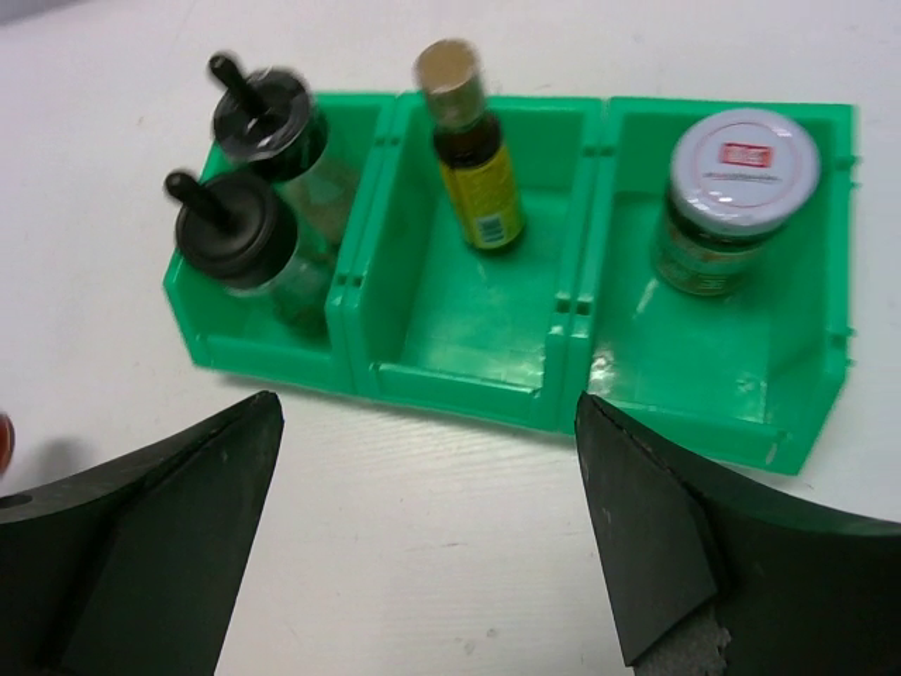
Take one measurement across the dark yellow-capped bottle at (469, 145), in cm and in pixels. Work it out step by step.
Real size ≈ 3.3 cm
Opposite edges: (437, 155), (501, 136)
Apparent size = √((501 - 437)² + (155 - 136)²) = 67 px
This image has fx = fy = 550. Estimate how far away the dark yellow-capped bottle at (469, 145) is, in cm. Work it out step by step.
Distance = focal length × real size / apparent size = 550 × 3.3 / 67 = 27.1 cm
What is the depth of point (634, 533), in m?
0.103
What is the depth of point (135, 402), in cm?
40.3
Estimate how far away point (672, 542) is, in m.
0.086
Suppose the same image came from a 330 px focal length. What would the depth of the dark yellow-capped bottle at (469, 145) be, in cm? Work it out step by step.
Distance = focal length × real size / apparent size = 330 × 3.3 / 67 = 16.3 cm
